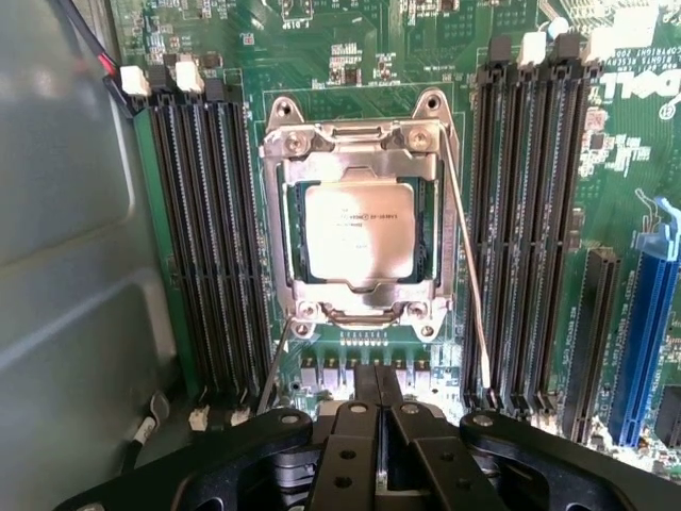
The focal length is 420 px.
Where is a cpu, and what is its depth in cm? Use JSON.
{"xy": [362, 229], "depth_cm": 16.7}
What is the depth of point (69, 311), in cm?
14.1
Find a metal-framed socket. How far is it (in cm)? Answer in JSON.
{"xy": [279, 214], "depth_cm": 17.5}
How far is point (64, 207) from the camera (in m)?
0.14
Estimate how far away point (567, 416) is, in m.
0.19
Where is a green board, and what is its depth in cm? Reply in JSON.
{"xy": [362, 64], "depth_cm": 15.5}
